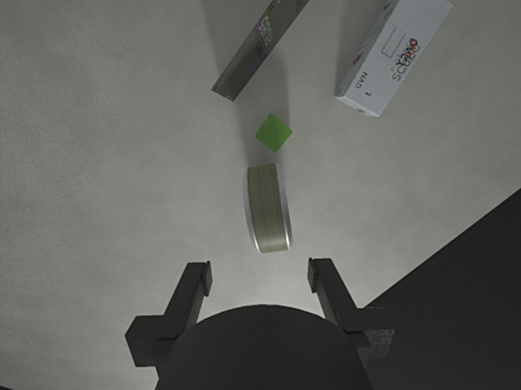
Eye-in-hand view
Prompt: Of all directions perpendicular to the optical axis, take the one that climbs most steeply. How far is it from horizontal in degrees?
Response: 24 deg

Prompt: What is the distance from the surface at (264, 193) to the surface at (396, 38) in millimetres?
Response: 158 millimetres

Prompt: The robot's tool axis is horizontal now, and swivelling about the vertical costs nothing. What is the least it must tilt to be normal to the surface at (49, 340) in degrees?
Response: 90 deg

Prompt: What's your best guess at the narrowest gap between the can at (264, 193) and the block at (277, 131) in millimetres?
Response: 9 millimetres

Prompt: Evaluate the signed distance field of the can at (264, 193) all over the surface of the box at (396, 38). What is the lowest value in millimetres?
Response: 79 millimetres

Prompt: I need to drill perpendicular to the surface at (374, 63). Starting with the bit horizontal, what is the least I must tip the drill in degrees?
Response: 90 deg

